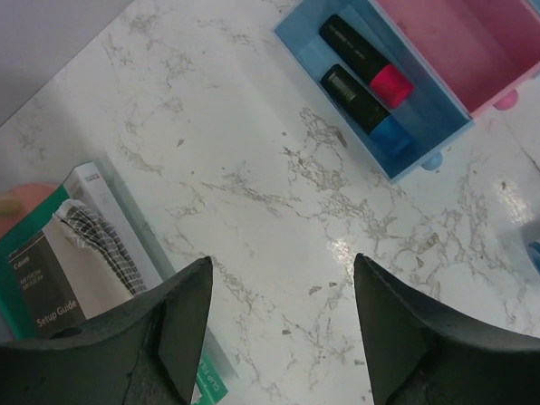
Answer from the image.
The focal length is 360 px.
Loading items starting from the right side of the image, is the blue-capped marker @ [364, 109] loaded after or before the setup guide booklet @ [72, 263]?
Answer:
before
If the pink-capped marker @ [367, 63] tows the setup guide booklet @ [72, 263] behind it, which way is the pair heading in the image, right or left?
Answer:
right
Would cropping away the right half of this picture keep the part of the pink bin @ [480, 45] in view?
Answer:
no
